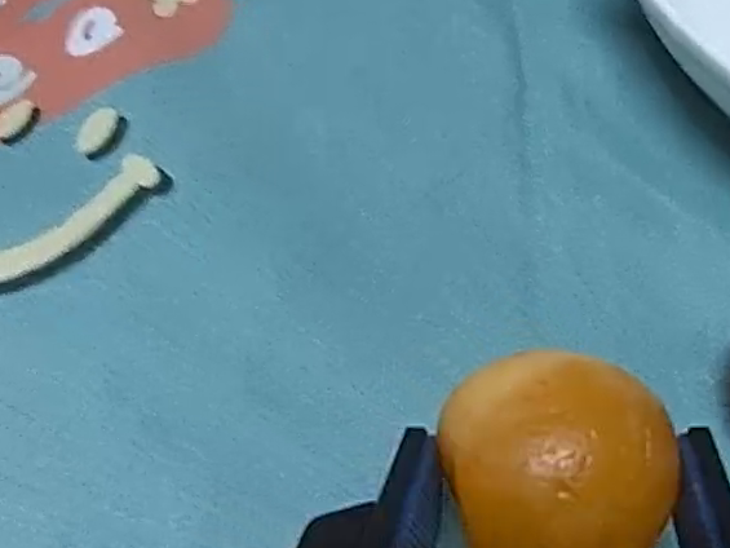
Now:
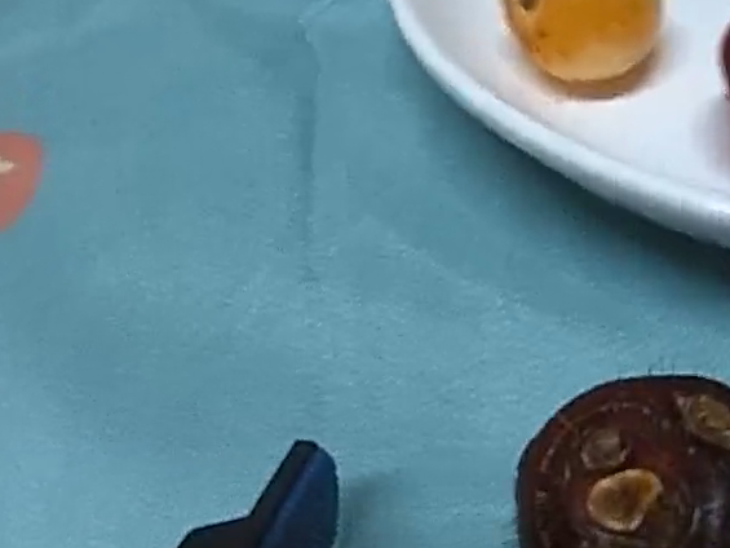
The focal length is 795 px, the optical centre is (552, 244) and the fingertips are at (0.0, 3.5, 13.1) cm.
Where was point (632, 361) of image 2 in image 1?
out of view
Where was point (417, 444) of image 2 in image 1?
[622, 313]
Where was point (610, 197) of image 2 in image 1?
out of view
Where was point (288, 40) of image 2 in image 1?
out of view
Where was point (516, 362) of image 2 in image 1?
[703, 268]
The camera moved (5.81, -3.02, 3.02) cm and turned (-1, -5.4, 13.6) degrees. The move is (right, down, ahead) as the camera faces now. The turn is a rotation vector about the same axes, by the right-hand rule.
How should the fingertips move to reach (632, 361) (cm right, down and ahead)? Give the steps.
Match in image 1: out of view, so can't triangulate
Depth: about 14.5 cm
Right of the camera = (x - centre x) * depth / focal length = (632 - 552) * 14.5 / 795 = 1.5 cm
Down from the camera = (y - centre y) * depth / focal length = (361 - 244) * 14.5 / 795 = 2.1 cm
From the fingertips = (right, down, depth) - fingertips = (1.5, 2.1, 14.5) - (0.0, 3.5, 13.1) = (1.5, -1.4, 1.4) cm
Between the fingers? no
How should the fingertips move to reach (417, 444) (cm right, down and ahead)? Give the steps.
Match in image 1: (622, 313)
Lens distortion: small
Corrected for the turn = (622, 313) rotated by (1, 5.4, -13.6) degrees = (710, 272)
Parallax in x = 710 - 417 = 293 px
Pixels from centre = 710 - 552 = 158 px
Depth = (focal length * move right - pixels from centre * move ahead) / parallax = (795 * 5.81 - 158 * 3.02) / 293 = (4618.95 - 477.16) / 293 = 4141.79 / 293 = 14.1 cm
Right of the camera = (x - centre x) * depth / focal length = (417 - 552) * 14.1 / 795 = -2.4 cm
Down from the camera = (y - centre y) * depth / focal length = (444 - 244) * 14.1 / 795 = 3.5 cm
From the fingertips = (right, down, depth) - fingertips = (-2.4, 3.5, 14.1) - (0.0, 3.5, 13.1) = (-2.4, 0.0, 1.0) cm
Between the fingers? maybe
